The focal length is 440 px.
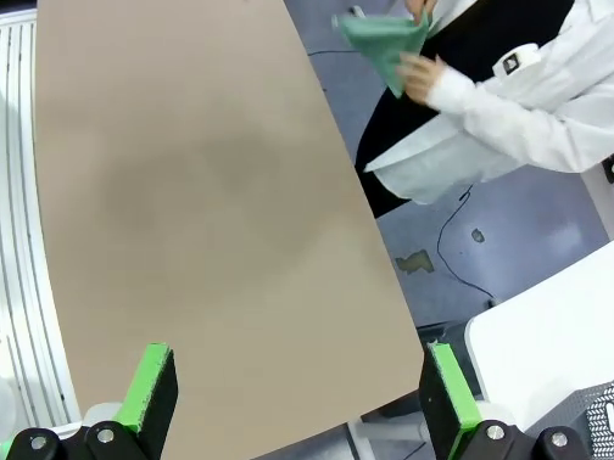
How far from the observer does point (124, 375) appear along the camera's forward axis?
22.92 inches

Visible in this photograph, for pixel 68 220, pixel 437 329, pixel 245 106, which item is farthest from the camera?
pixel 437 329

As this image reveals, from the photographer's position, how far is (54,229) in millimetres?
617

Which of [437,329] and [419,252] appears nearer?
[437,329]

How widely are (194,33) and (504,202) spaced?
2.15 metres

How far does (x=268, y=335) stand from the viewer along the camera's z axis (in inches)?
27.34

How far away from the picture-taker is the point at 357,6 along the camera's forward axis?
262.4cm

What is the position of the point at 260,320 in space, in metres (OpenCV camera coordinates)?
(-0.075, 0.146, 0.698)

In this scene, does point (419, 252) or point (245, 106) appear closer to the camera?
point (245, 106)

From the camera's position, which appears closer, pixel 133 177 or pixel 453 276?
pixel 133 177

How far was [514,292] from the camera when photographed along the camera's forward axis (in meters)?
2.22

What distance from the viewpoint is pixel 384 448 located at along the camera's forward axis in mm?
1613

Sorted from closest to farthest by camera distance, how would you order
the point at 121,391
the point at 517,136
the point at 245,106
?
the point at 121,391, the point at 517,136, the point at 245,106

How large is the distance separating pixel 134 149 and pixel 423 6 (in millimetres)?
578

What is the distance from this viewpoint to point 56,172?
65.0 cm

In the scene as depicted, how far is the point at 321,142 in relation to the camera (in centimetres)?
88.7

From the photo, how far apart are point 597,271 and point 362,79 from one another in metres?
1.64

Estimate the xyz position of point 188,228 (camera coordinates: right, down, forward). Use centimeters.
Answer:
(-19.4, -0.3, 70.7)

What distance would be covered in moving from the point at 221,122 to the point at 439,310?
1.50 meters

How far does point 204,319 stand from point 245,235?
16.2cm

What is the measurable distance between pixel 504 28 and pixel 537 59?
97 millimetres

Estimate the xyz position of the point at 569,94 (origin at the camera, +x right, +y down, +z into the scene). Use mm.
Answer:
(453, -234, 644)

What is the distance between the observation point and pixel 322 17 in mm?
2447
